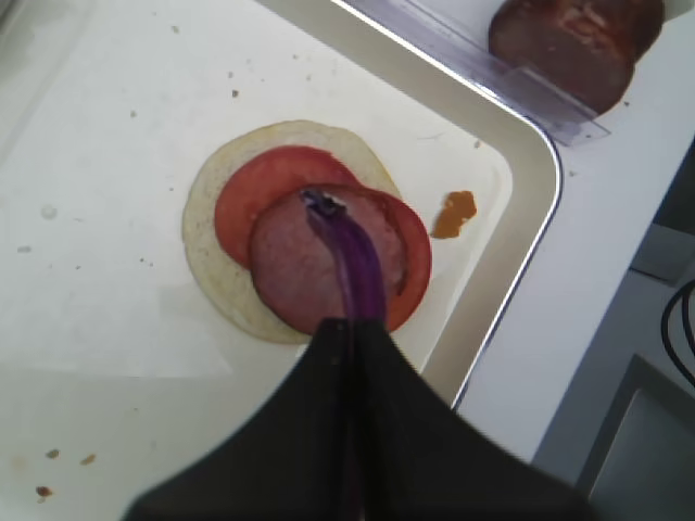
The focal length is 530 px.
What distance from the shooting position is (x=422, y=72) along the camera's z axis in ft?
0.736

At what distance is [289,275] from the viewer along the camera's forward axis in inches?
7.96

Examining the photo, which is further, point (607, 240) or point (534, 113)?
point (607, 240)

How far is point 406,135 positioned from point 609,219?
4.35 inches

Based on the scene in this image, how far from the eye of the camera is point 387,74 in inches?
9.17

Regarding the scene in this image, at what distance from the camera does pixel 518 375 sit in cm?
25.6

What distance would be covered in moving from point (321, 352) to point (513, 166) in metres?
0.178

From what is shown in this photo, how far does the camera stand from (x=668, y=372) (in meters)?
0.420

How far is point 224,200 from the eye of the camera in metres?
0.207

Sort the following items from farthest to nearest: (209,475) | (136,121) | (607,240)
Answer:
1. (607,240)
2. (136,121)
3. (209,475)

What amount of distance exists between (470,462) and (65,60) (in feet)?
0.715

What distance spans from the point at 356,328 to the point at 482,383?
0.162m

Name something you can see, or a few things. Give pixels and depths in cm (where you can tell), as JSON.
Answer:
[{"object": "cabbage", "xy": [354, 266]}, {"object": "meat patty", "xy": [316, 262], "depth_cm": 20.2}]

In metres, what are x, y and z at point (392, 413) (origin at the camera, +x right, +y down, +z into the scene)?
(0.006, 0.026, 0.078)

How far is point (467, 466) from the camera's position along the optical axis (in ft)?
0.206

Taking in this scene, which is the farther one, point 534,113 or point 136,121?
point 534,113

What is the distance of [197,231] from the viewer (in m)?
0.212

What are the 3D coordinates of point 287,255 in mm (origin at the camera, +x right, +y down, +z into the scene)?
(-23, 8, 201)
